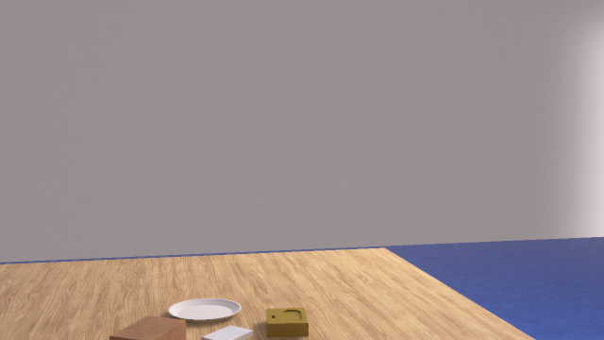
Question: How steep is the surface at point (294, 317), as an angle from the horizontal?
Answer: ~3 deg

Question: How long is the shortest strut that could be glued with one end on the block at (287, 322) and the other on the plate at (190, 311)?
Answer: ~5.4 centimeters

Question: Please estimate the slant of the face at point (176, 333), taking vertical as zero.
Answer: ~0 deg

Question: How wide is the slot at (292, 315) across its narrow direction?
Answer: ~3.1 centimeters

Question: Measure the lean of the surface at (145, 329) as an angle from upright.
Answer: ~90 deg

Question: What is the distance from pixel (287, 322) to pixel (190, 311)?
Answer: ~22.1 centimeters

